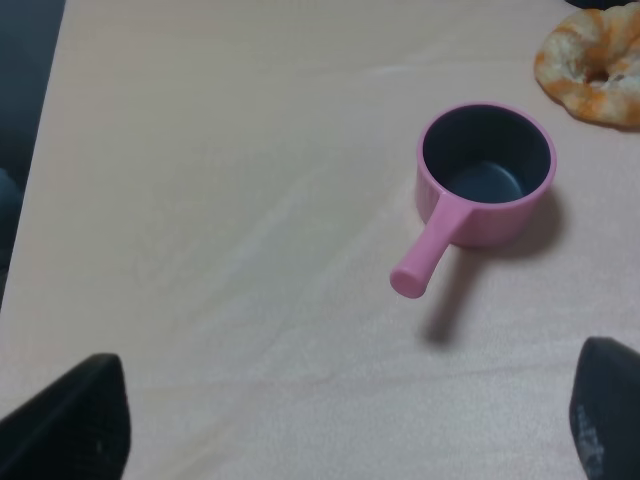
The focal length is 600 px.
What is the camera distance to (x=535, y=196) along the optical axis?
1.203 feet

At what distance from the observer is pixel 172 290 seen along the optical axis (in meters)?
0.404

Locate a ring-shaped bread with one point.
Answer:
(595, 62)

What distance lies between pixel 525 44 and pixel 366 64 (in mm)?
135

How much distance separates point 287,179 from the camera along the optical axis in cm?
44.9

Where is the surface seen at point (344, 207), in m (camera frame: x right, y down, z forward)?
(0.014, -0.026, 0.435)

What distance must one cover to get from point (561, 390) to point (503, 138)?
0.346 meters

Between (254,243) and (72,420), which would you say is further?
(254,243)

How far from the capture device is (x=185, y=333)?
0.388m

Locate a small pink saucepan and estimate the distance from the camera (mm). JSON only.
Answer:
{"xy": [487, 175], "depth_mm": 441}

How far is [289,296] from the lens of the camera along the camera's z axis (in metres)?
0.399

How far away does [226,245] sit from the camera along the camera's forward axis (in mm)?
421

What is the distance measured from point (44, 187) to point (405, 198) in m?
0.265

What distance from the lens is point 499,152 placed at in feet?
1.419

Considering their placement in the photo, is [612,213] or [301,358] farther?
[612,213]

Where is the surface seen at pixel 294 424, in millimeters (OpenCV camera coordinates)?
(-18, 106, 356)

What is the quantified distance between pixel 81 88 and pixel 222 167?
0.487 feet

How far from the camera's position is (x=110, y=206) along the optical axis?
0.440 metres

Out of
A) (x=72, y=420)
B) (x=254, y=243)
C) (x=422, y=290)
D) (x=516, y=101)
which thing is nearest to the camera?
(x=72, y=420)
